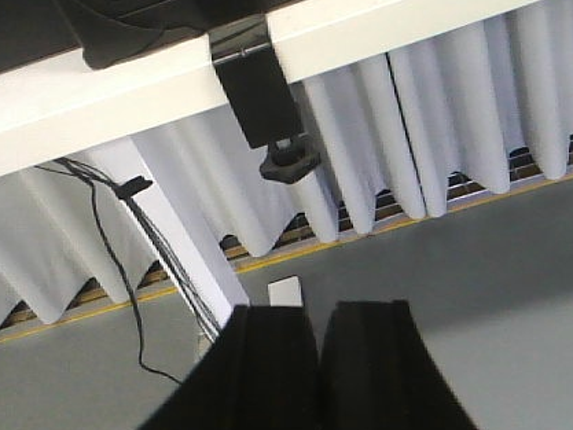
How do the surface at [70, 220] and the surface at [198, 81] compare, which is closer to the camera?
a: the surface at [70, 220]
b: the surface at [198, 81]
b
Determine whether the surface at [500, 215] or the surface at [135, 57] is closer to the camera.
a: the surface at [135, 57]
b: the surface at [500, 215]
a
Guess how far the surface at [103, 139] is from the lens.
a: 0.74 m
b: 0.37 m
b
